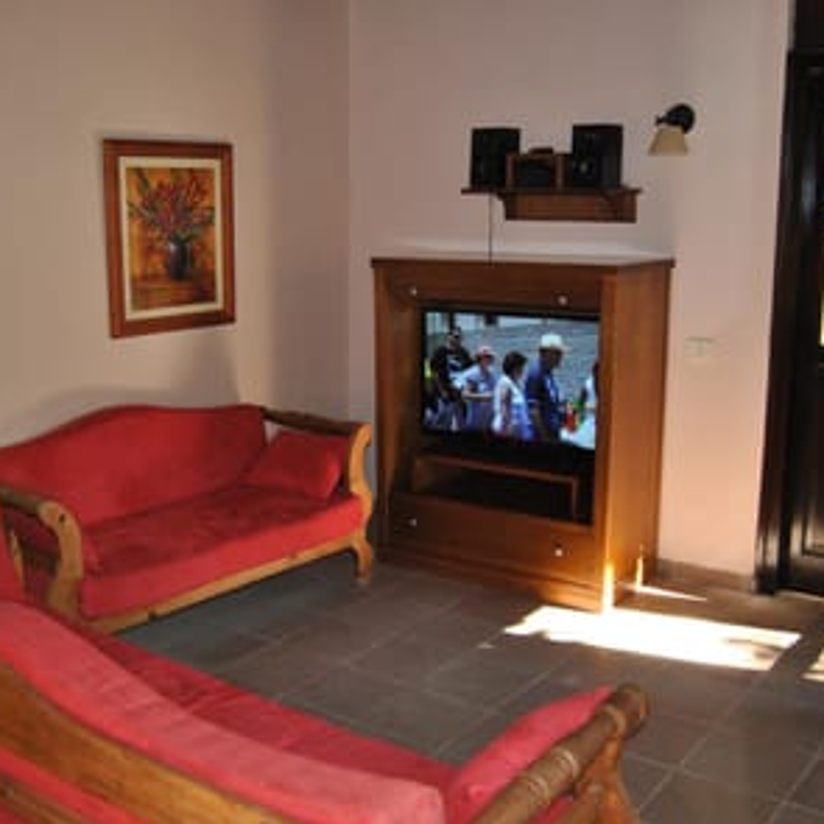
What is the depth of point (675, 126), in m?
4.71
